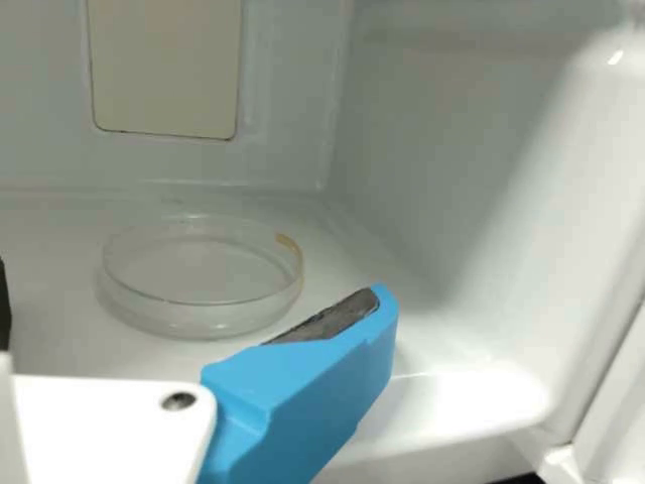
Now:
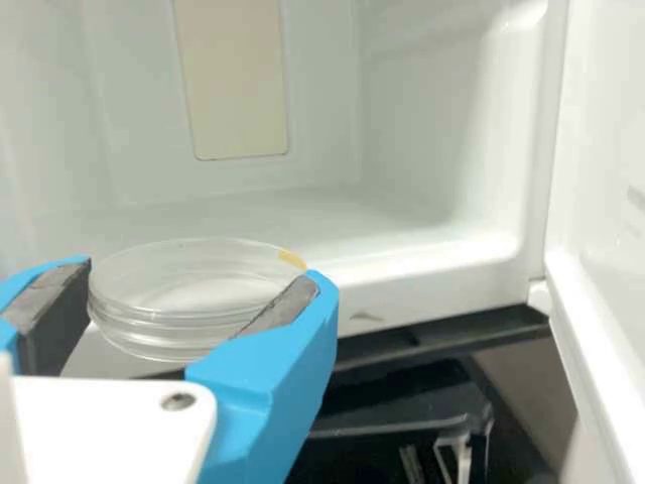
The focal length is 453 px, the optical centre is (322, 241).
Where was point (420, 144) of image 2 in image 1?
[416, 182]
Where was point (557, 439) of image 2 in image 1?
out of view
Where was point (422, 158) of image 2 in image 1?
[415, 202]
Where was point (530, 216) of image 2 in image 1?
[579, 369]
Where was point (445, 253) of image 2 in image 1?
[442, 403]
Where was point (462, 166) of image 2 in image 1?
[476, 244]
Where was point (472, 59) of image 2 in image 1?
[532, 93]
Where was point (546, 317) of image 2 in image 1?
out of view
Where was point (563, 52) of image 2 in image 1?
out of view
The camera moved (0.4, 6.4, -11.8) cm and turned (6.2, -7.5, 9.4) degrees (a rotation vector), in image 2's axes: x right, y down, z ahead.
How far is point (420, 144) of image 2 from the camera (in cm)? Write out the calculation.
In image 1: (416, 182)
Lens distortion: small
Corrected for the turn = (416, 182) rotated by (-6.2, 7.5, -9.4) degrees = (471, 210)
Shift in y = 210 - 144 = 66 px
Pixels from centre = 210 - 241 = -31 px
Depth = (focal length × move down - pixels from centre × move ahead) / shift = (453 × 6.4 - (-31) × (-11.8)) / 66 = (2899.2 - 365.8) / 66 = 2533.4 / 66 = 38.4 cm
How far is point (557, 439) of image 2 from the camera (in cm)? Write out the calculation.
In image 1: out of view, so can't triangulate
Estimated depth ≈ 33.1 cm
